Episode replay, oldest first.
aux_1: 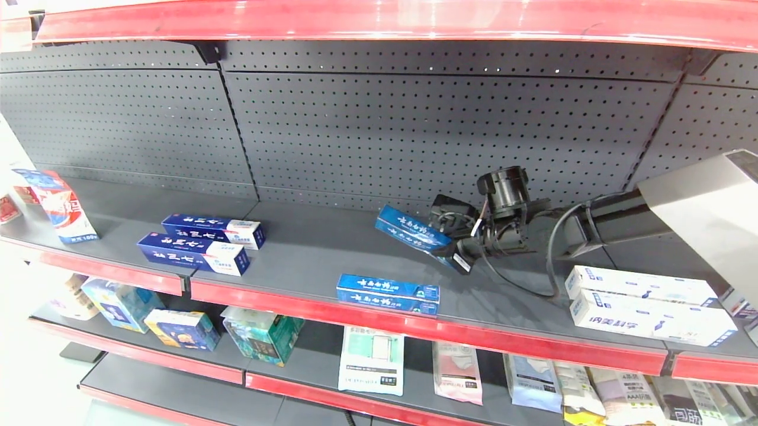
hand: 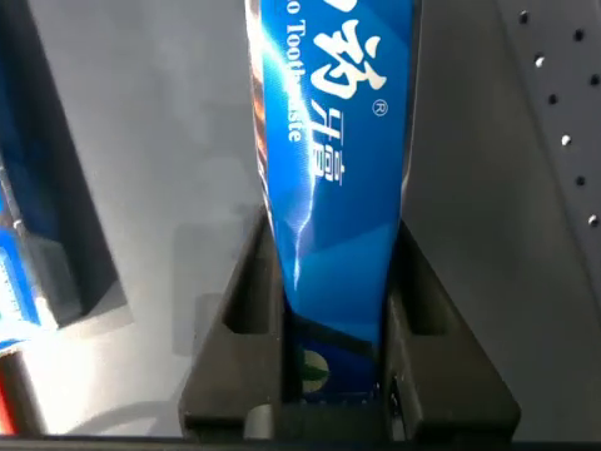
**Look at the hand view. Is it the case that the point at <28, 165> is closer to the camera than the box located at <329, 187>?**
No

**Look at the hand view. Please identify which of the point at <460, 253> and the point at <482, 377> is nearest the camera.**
The point at <482, 377>

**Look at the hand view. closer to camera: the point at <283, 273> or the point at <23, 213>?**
The point at <283, 273>

